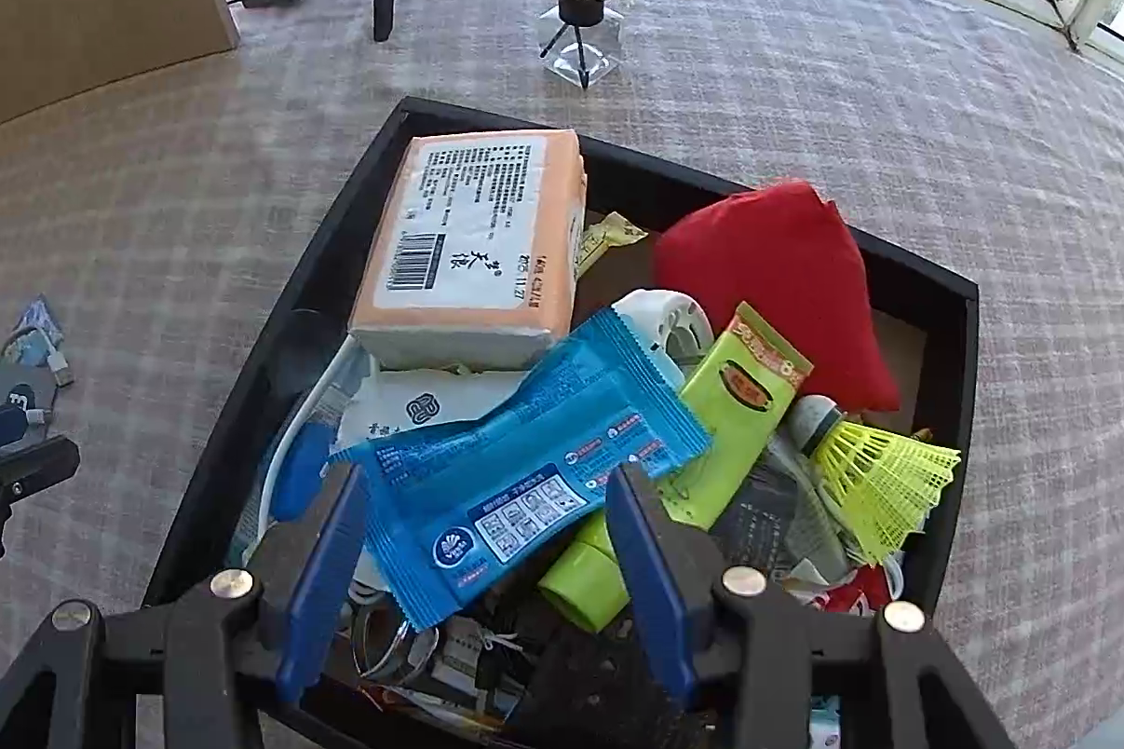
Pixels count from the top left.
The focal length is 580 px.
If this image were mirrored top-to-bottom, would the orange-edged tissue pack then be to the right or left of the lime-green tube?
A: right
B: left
B

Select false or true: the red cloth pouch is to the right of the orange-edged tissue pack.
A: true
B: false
A

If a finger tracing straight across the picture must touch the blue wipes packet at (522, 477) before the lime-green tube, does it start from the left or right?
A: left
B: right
A

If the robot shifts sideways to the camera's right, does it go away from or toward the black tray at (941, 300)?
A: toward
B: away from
A

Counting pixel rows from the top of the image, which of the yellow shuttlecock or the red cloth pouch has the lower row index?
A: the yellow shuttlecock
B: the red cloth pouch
B

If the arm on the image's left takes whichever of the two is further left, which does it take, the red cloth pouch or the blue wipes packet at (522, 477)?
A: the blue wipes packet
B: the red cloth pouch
A

